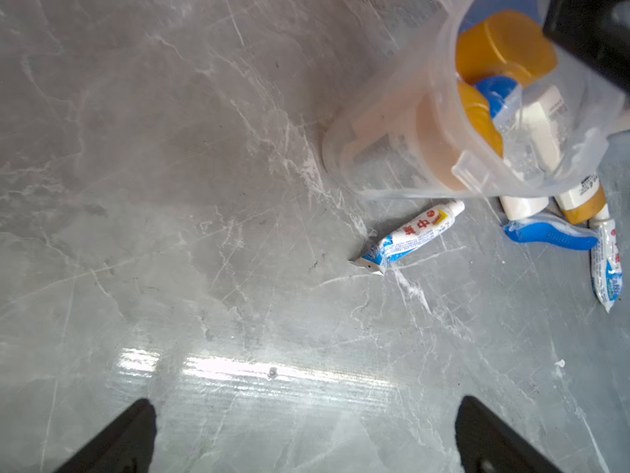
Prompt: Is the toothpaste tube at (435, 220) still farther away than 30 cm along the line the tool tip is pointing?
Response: no

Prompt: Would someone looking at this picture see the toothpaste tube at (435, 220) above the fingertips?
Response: yes

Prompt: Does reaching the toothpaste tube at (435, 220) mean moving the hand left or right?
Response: right

